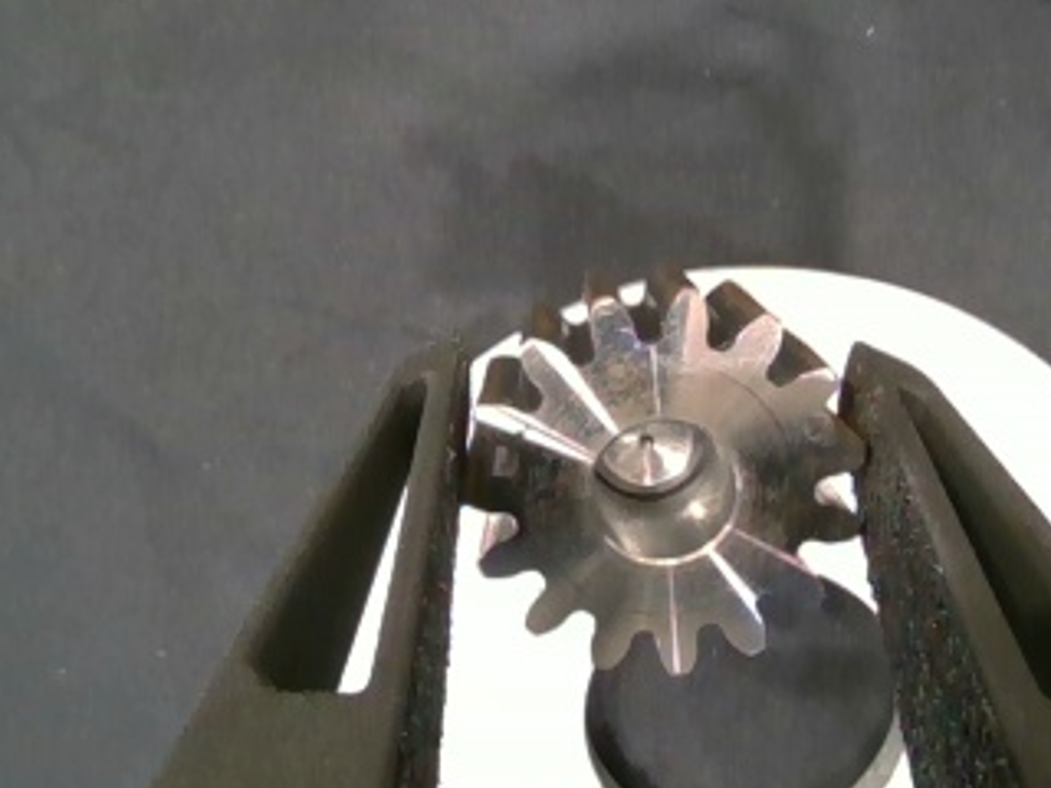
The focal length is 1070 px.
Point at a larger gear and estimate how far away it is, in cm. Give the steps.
Location: (665, 441)
Opposite edges: (657, 651), (673, 273)
Apparent size = sqrt((673 - 657)**2 + (651 - 273)**2) = 378 px
Actual size ~ 4.1 cm
Distance from the camera = focal length * actual size / apparent size = 1070 * 4.1 / 378 = 11.6 cm
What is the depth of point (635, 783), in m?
0.18
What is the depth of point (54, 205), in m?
0.16
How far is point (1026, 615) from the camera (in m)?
0.09
